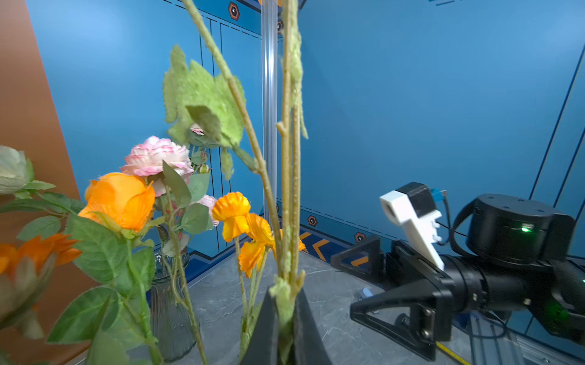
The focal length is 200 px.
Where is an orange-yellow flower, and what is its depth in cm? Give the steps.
Position in the image: (120, 195)
Endpoints: (114, 221), (124, 174)
Apparent span = sqrt((124 - 114)^2 + (221 - 174)^2) = 48 px
True span ≈ 4.4 cm
Distance from the camera = focal length * true span / apparent span = 200 * 4.4 / 48 = 18.3 cm
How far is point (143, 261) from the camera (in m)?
0.205
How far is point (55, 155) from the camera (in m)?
0.402
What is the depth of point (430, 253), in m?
0.229
